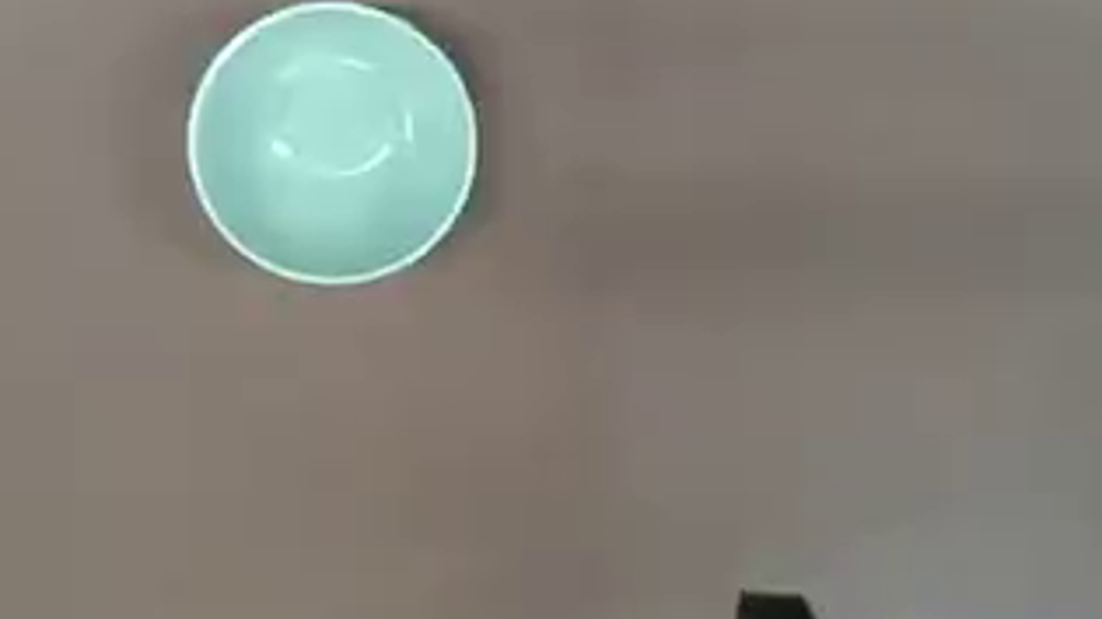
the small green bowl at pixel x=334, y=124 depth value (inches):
24
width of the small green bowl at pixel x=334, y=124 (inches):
5
